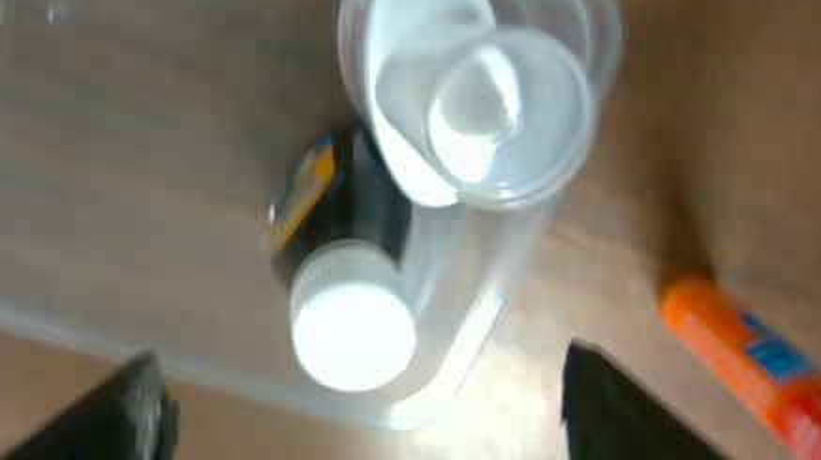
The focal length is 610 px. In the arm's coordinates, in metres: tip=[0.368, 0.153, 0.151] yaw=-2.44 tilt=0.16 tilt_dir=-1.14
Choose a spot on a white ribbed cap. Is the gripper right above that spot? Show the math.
White ribbed cap: at (352, 316)
Going straight down, the gripper lands at: (328, 205)
Offset right in the picture: about 0.005 m
Offset up in the picture: about -0.014 m
Picture right, in the arm's axes = (cos(yaw), sin(yaw)) = (cos(-2.44), sin(-2.44)) = (-0.764, -0.645)
Picture up, in the arm's axes = (-sin(yaw), cos(yaw)) = (0.645, -0.764)
Move = offset right * picture right + offset up * picture up = 0.005 * (-0.764, -0.645) + (-0.014) * (0.645, -0.764) = (-0.013, 0.007) m
Goal = tip + move = (0.368, 0.153) + (-0.013, 0.007) = (0.355, 0.160) m
Length of the move = sqrt((-0.013)^2 + 0.007^2) = 0.015 m
Lined up (within 0.02 m)? 0.015 < 0.02, so yes
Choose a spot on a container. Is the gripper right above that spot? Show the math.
Container: at (42, 79)
Going straight down, the gripper lands at: (328, 205)
Offset right in the picture: about -0.111 m
Offset up in the picture: about 0.027 m
Picture right, in the arm's axes = (cos(yaw), sin(yaw)) = (cos(-2.44), sin(-2.44)) = (-0.764, -0.645)
Picture up, in the arm's axes = (-sin(yaw), cos(yaw)) = (0.645, -0.764)
Move = offset right * picture right + offset up * picture up = -0.111 * (-0.764, -0.645) + 0.027 * (0.645, -0.764) = (0.102, 0.051) m
Goal = tip + move = (0.368, 0.153) + (0.102, 0.051) = (0.470, 0.204) m
Length of the move = sqrt(0.102^2 + 0.051^2) = 0.114 m
Lined up (within 0.02 m)? 0.114 >= 0.02, so no
